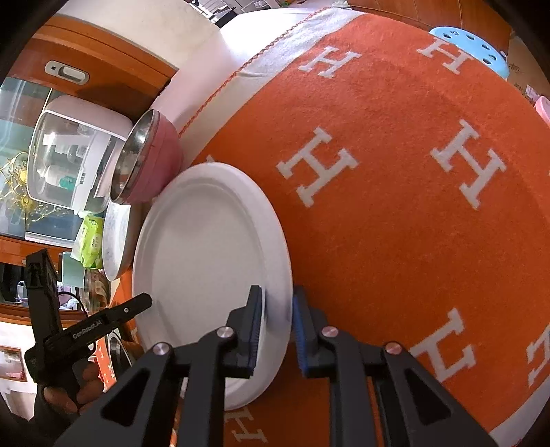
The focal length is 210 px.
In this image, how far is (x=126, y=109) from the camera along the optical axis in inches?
15.04

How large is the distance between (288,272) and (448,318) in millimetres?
99

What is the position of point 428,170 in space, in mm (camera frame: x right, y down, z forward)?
(92, -39, 97)

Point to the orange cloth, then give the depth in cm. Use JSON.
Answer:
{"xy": [395, 213], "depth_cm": 10.7}

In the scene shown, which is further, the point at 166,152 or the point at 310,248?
the point at 166,152

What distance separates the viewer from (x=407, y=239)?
0.333 ft

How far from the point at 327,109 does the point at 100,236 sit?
549 millimetres

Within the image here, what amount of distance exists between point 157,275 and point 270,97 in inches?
8.95

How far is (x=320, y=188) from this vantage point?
134mm

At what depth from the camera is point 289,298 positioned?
112 millimetres

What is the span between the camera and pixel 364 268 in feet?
0.369

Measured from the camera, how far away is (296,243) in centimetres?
13.8

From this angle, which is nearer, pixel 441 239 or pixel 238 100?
pixel 441 239

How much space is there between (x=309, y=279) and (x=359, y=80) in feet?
0.524

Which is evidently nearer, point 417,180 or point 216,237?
point 417,180

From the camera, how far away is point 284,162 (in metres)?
0.152

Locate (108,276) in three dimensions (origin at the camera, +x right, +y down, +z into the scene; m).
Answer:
(-0.291, 0.070, 0.275)

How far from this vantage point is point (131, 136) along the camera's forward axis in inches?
8.43
